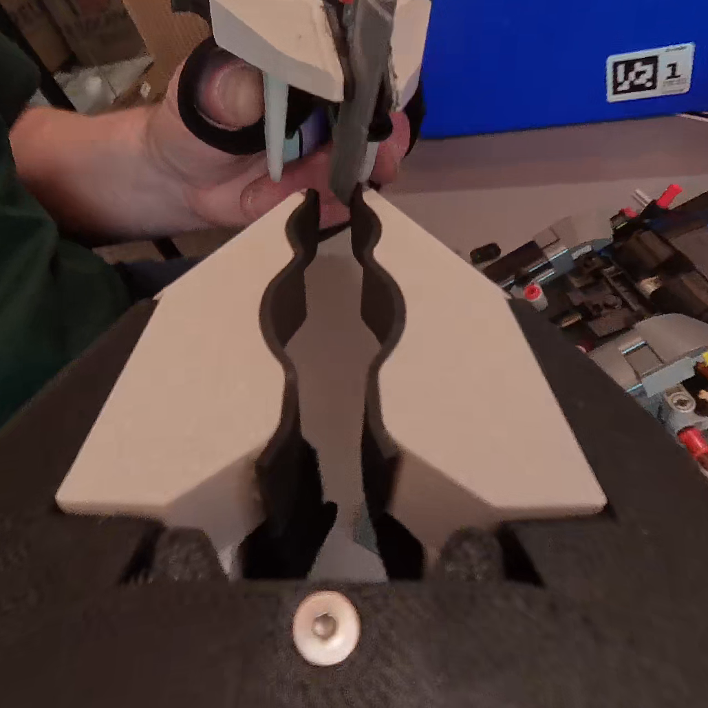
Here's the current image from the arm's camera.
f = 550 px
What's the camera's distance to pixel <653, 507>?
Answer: 2.7 inches
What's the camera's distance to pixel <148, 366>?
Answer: 3.2 inches
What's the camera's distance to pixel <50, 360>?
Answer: 10.7 inches
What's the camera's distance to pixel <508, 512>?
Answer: 2.7 inches
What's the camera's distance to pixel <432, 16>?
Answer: 10.8 inches
